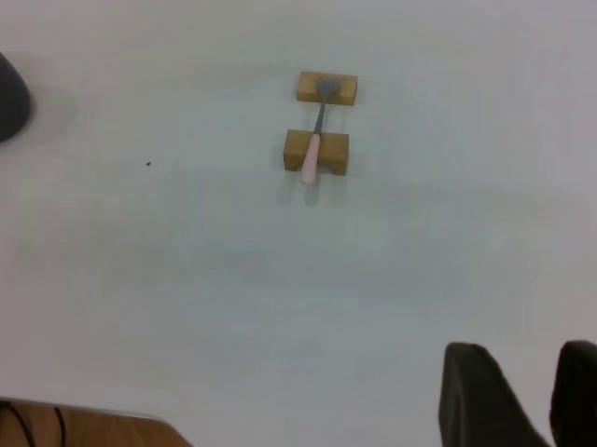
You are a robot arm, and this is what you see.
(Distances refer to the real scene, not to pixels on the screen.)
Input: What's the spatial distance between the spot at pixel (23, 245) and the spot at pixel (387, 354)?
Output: 351 millimetres
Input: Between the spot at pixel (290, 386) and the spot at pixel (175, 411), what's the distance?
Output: 93 millimetres
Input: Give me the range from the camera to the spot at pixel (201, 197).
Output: 555 millimetres
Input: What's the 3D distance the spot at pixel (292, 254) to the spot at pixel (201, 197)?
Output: 110 millimetres
